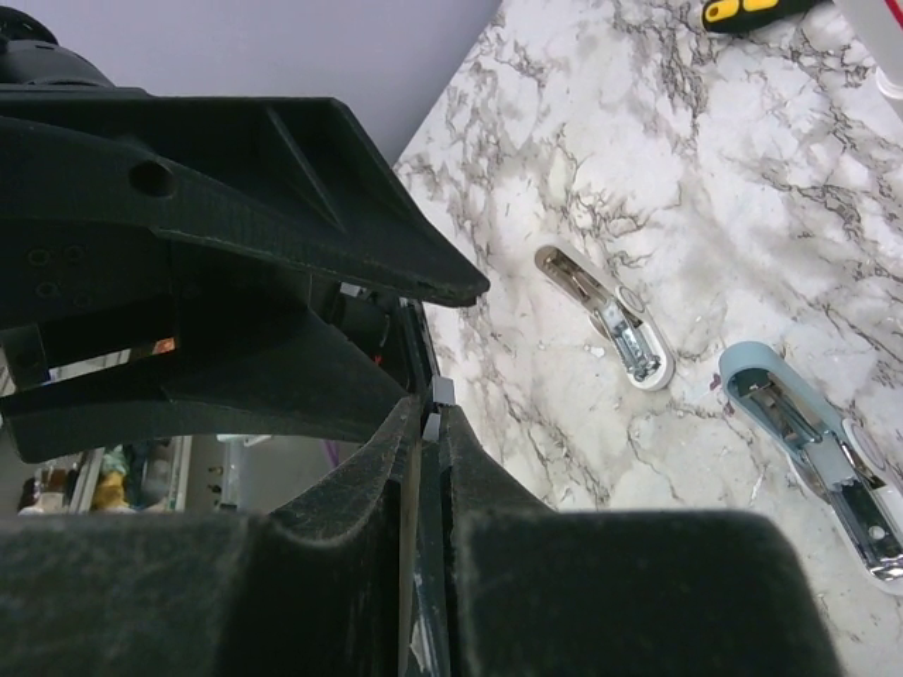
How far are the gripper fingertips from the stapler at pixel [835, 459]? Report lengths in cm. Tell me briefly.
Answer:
That's about 18cm.
